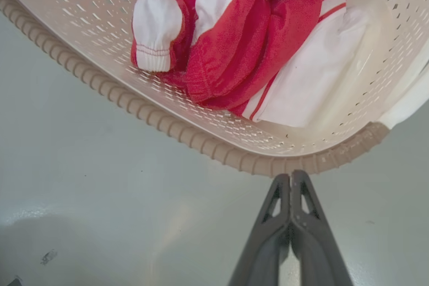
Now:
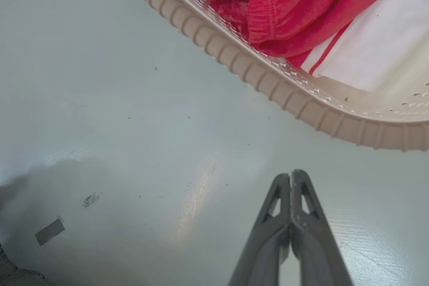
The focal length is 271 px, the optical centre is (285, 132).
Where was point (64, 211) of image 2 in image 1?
[22, 270]
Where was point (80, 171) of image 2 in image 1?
[38, 229]
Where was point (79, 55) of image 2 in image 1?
[36, 117]
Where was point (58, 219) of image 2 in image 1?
[16, 279]
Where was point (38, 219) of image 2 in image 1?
out of view
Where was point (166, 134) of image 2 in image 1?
[122, 185]
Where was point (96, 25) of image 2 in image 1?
[53, 90]
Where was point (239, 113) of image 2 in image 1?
[189, 161]
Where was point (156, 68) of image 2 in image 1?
[110, 125]
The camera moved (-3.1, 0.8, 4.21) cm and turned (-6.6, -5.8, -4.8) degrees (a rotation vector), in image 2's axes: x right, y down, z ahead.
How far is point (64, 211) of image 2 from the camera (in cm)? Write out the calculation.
Match in image 1: (22, 270)
Lens distortion: too large to triangulate
Depth ≈ 33.0 cm
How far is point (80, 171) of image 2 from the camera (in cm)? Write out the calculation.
Match in image 1: (38, 229)
Lens distortion: too large to triangulate
Depth ≈ 32.0 cm
